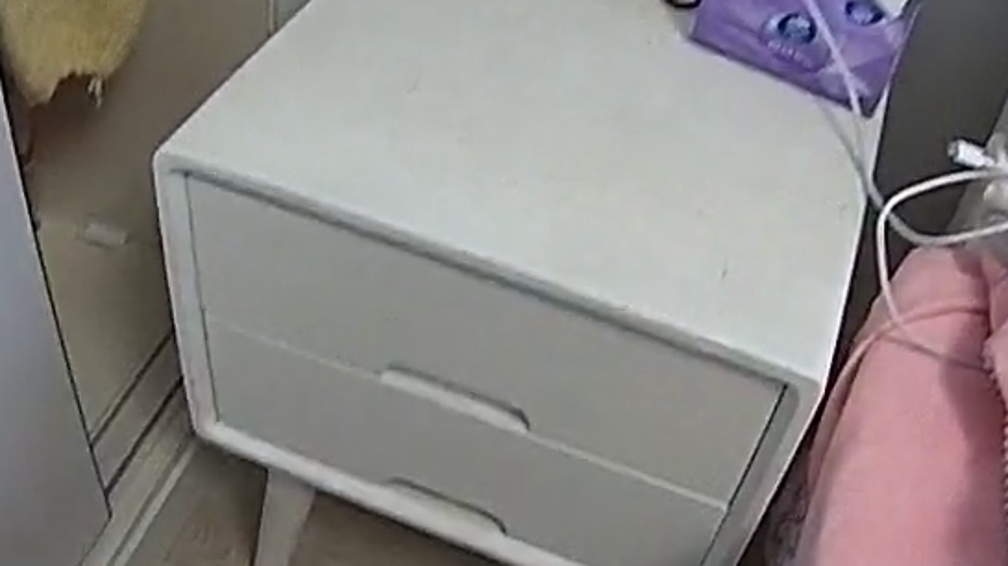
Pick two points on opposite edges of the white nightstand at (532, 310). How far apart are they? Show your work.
Real size ≈ 39.3 cm
Edges: (155, 174), (814, 413)
Apparent size = sqrt((814 - 155)^2 + (413 - 174)^2) = 701 px
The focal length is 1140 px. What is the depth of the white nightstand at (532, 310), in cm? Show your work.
Depth = focal length * real size / apparent size = 1140 * 39.3 / 701 = 63.9 cm
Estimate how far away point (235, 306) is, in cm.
69.7
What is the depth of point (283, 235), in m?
0.632
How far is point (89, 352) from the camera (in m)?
1.076
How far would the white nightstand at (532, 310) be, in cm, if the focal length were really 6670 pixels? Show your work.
Depth = focal length * real size / apparent size = 6670 * 39.3 / 701 = 373.9 cm
